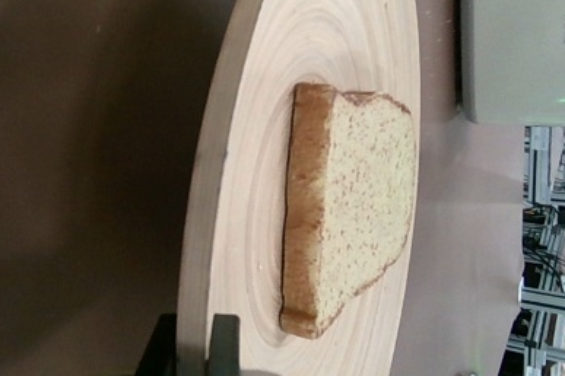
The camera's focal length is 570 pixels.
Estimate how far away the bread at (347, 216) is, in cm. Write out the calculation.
Actual size: about 10.3 cm
Endpoints: (340, 311), (358, 93)
Size in the image = sqrt((358 - 340)^2 + (311 - 93)^2) = 219 px
Distance = focal length * actual size / size in the image = 570 * 10.3 / 219 = 26.8 cm
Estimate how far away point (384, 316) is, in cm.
34.8
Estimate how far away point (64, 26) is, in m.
0.202
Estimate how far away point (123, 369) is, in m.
0.237
